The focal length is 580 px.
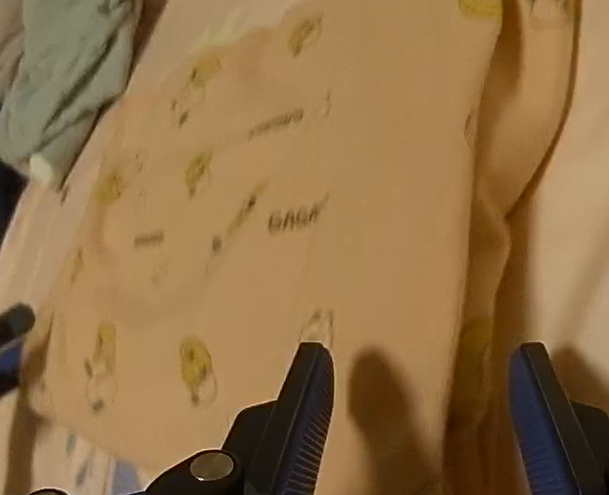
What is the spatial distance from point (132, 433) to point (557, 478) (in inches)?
8.10

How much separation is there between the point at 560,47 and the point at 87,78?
0.531 m

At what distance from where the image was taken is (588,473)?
2.87 inches

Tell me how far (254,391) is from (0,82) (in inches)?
35.15

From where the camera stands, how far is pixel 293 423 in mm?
96

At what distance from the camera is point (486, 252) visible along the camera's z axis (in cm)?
13.7

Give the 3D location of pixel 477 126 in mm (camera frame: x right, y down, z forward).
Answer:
(48, -34, 154)

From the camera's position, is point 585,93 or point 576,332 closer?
point 576,332

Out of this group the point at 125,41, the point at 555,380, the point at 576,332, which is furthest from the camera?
the point at 125,41

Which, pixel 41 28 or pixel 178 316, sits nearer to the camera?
pixel 178 316

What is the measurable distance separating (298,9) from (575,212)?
0.209 meters

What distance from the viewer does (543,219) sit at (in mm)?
141

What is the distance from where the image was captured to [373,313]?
0.154 m

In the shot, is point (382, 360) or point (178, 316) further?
point (178, 316)

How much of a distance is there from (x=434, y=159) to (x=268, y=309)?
0.077m

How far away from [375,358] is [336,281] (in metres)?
0.032

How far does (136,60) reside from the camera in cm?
57.7

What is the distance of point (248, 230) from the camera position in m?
0.226

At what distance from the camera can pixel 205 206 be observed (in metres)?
0.263

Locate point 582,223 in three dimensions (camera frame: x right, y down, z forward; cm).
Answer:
(6.9, -0.5, 13.1)

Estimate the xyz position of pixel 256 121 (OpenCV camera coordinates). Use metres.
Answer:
(-0.023, -0.057, 0.261)

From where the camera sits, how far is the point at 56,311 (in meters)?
0.361

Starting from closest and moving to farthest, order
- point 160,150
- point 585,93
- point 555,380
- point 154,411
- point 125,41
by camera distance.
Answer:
point 555,380 → point 585,93 → point 154,411 → point 160,150 → point 125,41
